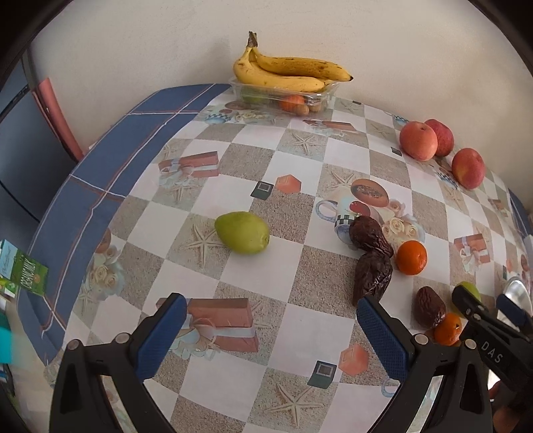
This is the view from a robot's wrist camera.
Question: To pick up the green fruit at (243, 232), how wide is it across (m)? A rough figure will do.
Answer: around 0.05 m

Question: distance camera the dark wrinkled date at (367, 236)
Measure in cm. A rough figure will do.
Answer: around 17 cm

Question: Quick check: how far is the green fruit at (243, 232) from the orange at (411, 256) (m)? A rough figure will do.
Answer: around 0.16 m

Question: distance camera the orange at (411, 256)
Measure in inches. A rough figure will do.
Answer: around 6 in

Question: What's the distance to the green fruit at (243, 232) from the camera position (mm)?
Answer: around 167 mm

